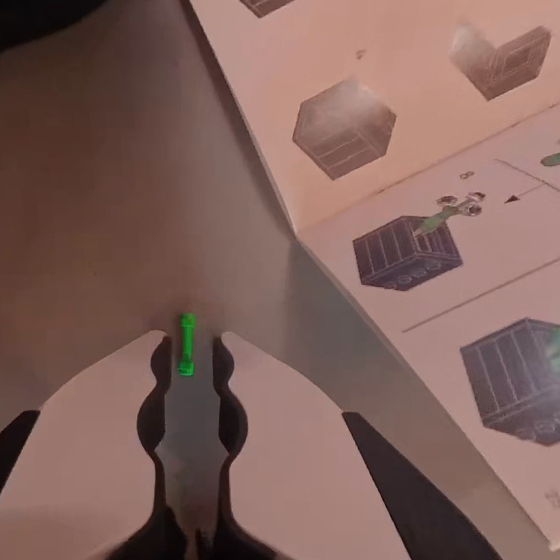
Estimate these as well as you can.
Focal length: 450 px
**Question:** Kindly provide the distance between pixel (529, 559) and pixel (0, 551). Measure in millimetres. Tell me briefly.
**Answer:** Straight line: 176 mm.

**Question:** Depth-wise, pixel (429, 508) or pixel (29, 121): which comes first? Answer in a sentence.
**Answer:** The nearer one is pixel (429, 508).

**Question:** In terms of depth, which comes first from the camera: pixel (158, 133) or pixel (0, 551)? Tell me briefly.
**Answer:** Going with pixel (0, 551).

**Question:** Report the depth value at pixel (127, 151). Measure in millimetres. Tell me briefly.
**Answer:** Roughly 144 mm from the viewpoint.

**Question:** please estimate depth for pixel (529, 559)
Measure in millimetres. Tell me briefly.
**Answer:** Depth: 161 mm.

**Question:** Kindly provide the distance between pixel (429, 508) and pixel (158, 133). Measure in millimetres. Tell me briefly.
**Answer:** Estimated: 126 mm.

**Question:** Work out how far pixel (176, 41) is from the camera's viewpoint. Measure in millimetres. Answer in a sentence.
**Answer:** Its depth is about 149 mm.

